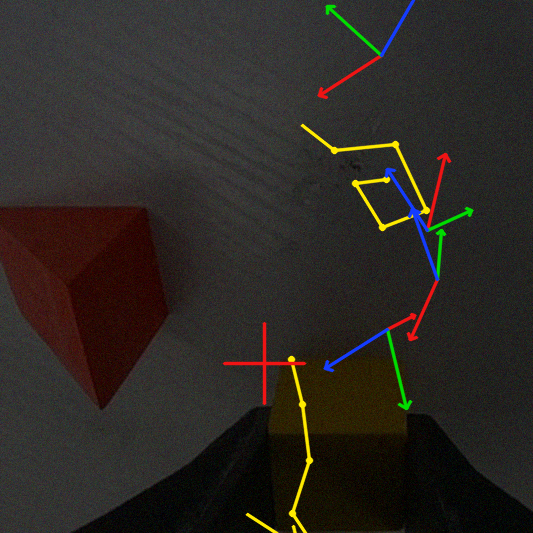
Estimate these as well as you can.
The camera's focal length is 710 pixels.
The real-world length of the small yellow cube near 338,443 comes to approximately 3 centimetres.
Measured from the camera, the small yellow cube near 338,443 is 13 centimetres away.
